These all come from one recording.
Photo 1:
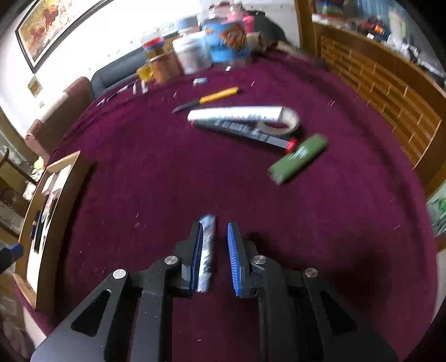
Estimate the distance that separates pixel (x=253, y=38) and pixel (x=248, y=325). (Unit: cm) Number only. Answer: 54.6
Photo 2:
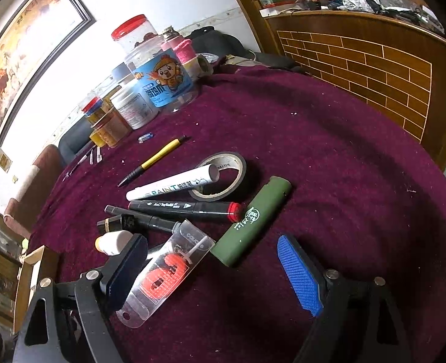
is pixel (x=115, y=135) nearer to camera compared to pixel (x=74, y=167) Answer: yes
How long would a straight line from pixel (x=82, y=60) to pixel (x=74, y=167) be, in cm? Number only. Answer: 127.7
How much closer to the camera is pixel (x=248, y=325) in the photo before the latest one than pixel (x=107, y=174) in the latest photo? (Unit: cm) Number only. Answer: 22.6
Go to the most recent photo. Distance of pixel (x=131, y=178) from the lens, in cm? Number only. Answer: 25.8
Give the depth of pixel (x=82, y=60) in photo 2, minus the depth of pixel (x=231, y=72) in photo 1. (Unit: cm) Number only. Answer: 67.0
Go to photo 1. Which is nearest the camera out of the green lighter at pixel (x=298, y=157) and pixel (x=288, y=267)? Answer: pixel (x=288, y=267)
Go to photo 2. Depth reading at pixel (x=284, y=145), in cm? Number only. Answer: 18.1
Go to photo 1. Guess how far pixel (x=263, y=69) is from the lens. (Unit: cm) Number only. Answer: 30.3
